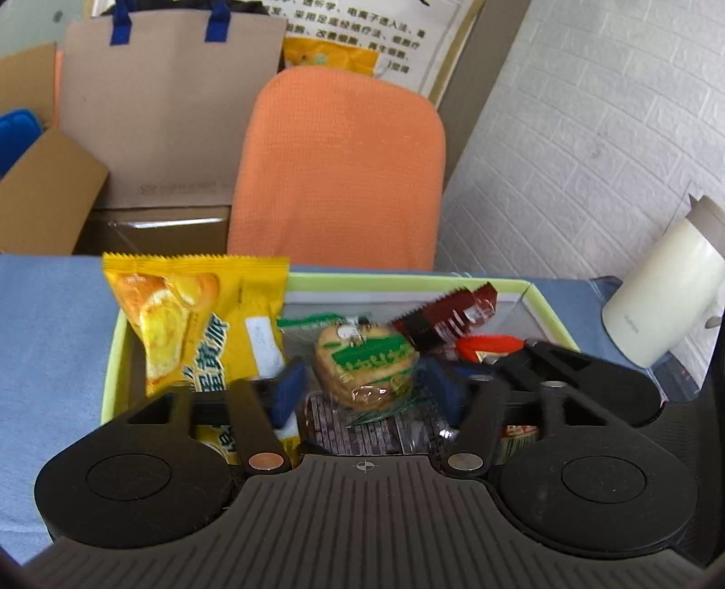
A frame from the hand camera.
Query: The paper bag @ (172, 113) closer than the yellow cake packet @ (190, 317)?
Result: no
Query: Estimate depth: the green biscuit packet @ (364, 367). (Unit: centimetres) Round it.
Result: Around 15cm.
Query: Guess how far the light-green box @ (408, 278) is from the lens. (Unit: centimetres) Round it.
Result: The light-green box @ (408, 278) sits about 22cm away.
Query: Can you see whether the white jug @ (657, 308) or point (248, 51) is farther from the camera?
Result: Probably point (248, 51).
Query: Depth of point (115, 474) from the viewer? (Unit: centimetres) Round it.
Result: 5cm.
